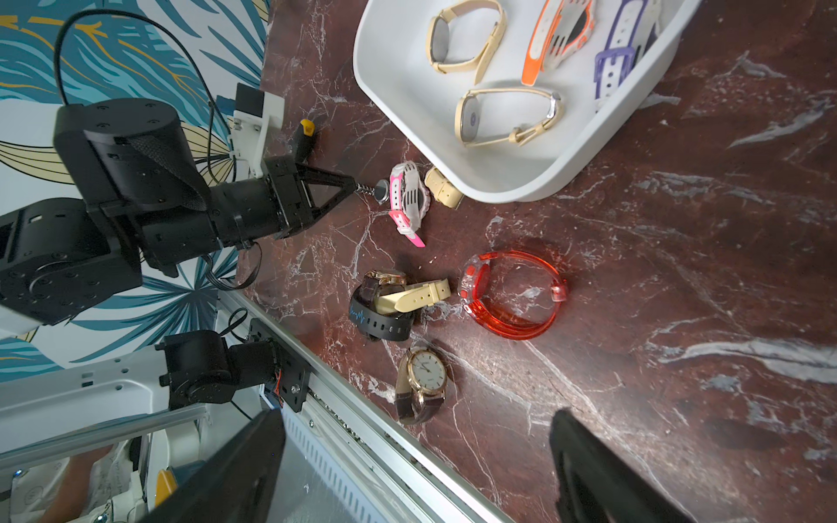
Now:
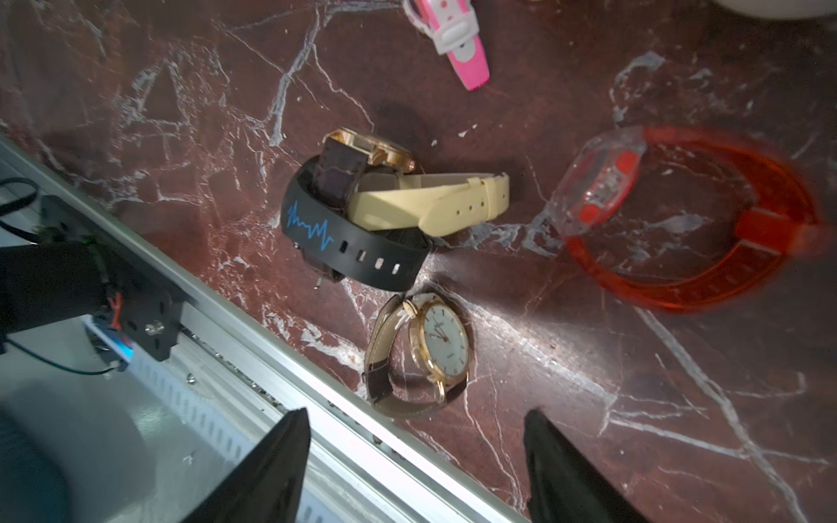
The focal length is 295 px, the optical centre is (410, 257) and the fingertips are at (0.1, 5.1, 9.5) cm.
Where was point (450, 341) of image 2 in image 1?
[431, 372]
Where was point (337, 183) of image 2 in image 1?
[367, 294]
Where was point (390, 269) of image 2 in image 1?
[396, 331]
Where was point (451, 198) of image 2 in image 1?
[410, 294]
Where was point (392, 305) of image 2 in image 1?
[405, 356]
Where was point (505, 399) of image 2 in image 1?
[474, 414]
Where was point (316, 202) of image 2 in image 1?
[359, 304]
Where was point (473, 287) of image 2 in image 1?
[447, 342]
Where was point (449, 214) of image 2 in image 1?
[409, 302]
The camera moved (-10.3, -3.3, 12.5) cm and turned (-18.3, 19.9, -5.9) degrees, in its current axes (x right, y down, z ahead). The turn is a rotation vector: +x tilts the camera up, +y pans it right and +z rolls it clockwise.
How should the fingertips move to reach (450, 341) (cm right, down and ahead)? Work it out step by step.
In image 1: (431, 372)
Lens distortion: small
With the camera's turn undone = (431, 372) rotated by (18.3, -19.9, 5.9) degrees = (321, 270)
Shift in x = 321 - 450 = -129 px
Pixels from centre = 321 - 410 = -89 px
Depth = (focal length * move right - pixels from centre * move ahead) / shift = (295 * (-10.3) - (-89) * 12.5) / (-129) = (-3038.5 - (-1112.5)) / (-129) = -1926 / (-129) = 14.9 cm
Right of the camera: about 2.0 cm
Down from the camera: about 4.0 cm
From the fingertips = (right, down, depth) - fingertips = (2.0, 4.0, 14.9) - (0.1, 5.1, 9.5) = (1.9, -1.1, 5.4) cm
Between the fingers? no
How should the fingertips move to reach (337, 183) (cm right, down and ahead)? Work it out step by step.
In image 1: (367, 294)
Lens distortion: small
With the camera's turn undone = (367, 294) rotated by (18.3, -19.9, 5.9) degrees = (251, 185)
Shift in x = 251 - 337 = -86 px
Pixels from centre = 251 - 410 = -159 px
Depth = (focal length * move right - pixels from centre * move ahead) / shift = (295 * (-10.3) - (-159) * 12.5) / (-86) = (-3038.5 - (-1987.5)) / (-86) = -1051 / (-86) = 12.2 cm
Right of the camera: about -3.1 cm
Down from the camera: about -2.8 cm
From the fingertips = (right, down, depth) - fingertips = (-3.1, -2.8, 12.2) - (0.1, 5.1, 9.5) = (-3.2, -7.9, 2.7) cm
Between the fingers? no
